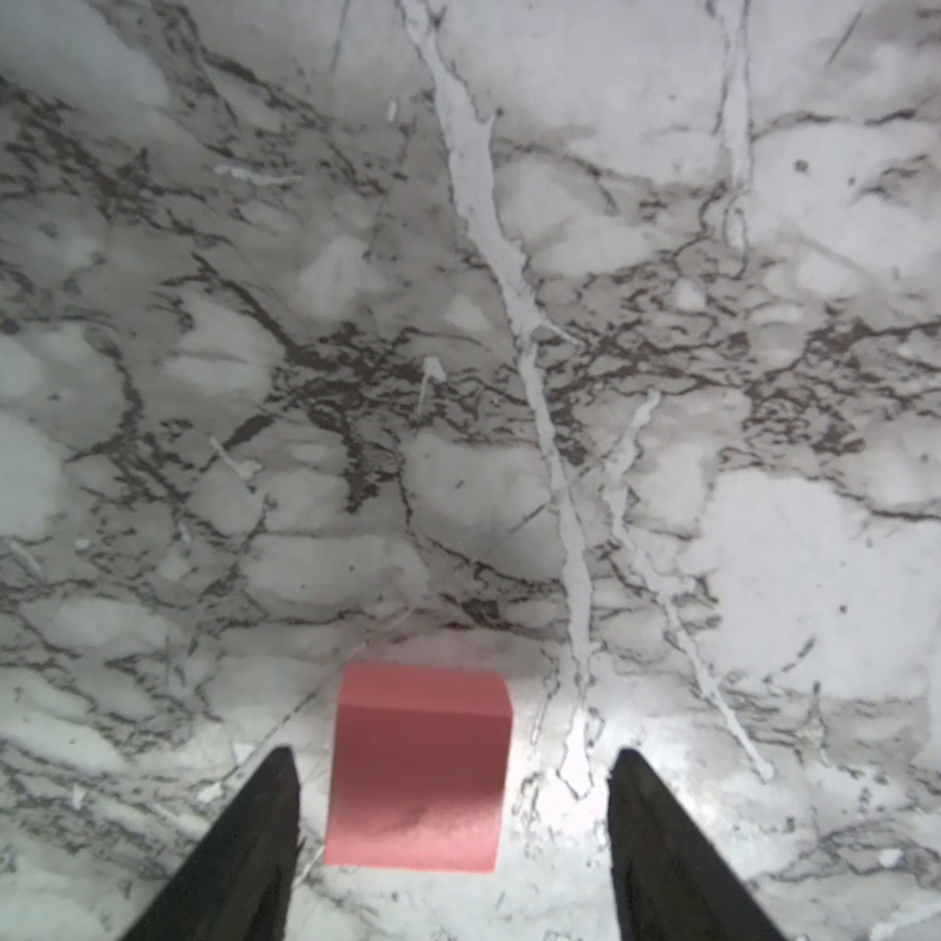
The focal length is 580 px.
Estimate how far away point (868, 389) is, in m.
0.111
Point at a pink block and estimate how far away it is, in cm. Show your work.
Location: (422, 724)
Edges: (333, 761), (505, 776)
Size in the image = √((505 - 333)² + (776 - 761)²) = 173 px
Real size ≈ 3.0 cm
Depth = focal length · real size / size in the image = 580 · 3.0 / 173 = 10.1 cm
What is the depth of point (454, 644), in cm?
11.1
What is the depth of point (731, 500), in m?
0.112
